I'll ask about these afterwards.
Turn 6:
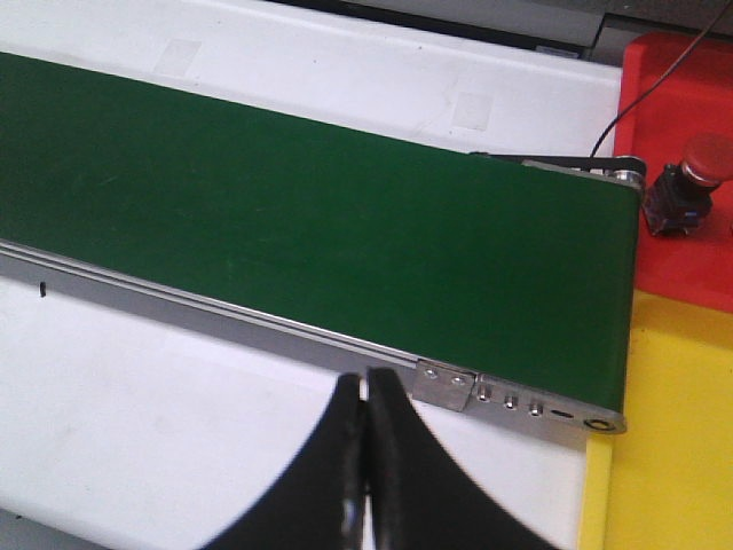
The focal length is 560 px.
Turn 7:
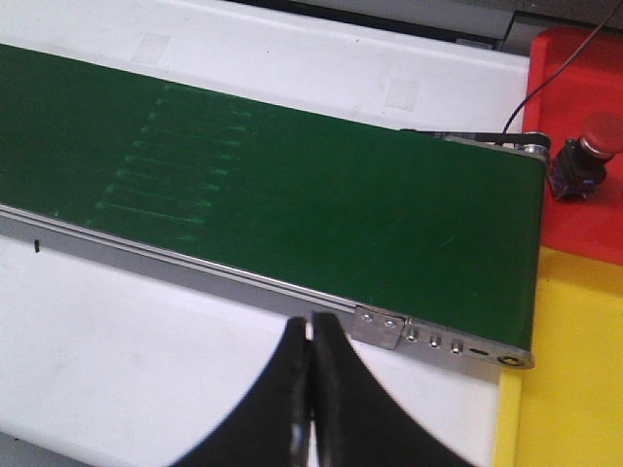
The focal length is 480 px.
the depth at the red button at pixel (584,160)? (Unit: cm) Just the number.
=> 38.8
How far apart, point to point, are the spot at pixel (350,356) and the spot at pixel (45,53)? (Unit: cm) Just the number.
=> 45.2
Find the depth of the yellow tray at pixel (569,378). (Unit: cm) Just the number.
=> 35.3
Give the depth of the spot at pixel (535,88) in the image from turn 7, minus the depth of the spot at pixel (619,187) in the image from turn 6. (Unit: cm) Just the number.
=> 8.8
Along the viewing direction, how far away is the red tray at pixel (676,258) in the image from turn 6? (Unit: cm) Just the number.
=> 41.7
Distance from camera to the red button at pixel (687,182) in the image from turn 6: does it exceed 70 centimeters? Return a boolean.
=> False
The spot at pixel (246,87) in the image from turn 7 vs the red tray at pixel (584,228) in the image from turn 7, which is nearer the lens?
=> red tray at pixel (584,228) in the image from turn 7
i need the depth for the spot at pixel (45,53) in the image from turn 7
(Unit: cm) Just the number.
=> 43.0
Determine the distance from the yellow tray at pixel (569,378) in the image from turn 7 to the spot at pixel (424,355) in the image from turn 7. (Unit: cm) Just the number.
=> 10.4
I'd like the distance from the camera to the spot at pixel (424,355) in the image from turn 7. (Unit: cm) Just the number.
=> 36.5
